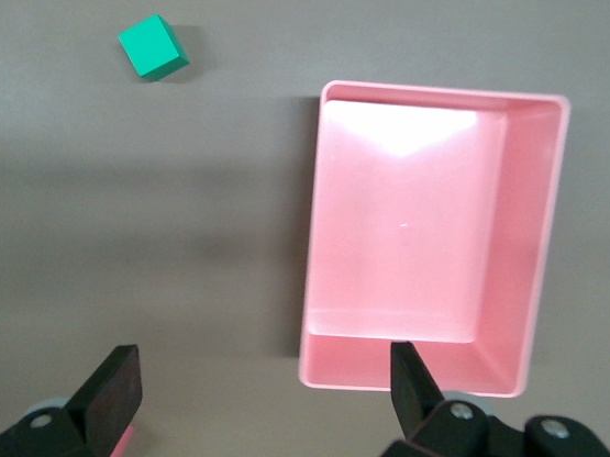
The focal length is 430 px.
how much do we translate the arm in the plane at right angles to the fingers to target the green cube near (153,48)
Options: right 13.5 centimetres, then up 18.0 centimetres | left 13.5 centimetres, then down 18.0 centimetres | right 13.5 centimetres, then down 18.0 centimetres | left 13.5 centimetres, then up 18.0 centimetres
left 13.5 centimetres, then up 18.0 centimetres
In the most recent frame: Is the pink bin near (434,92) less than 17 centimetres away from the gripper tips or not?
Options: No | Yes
No
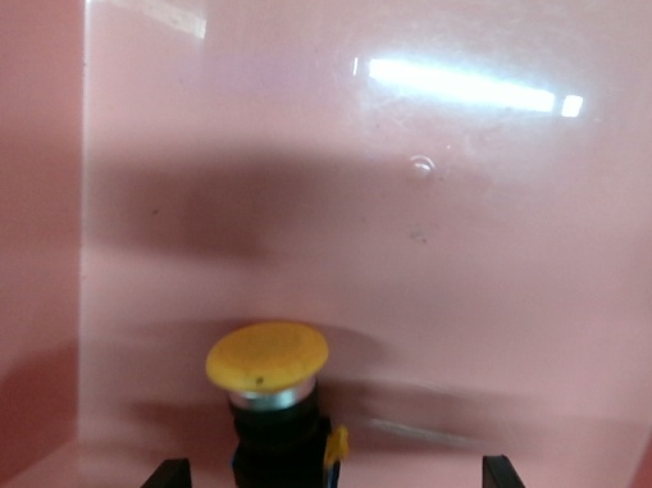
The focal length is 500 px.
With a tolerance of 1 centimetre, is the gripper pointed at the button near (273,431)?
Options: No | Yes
No
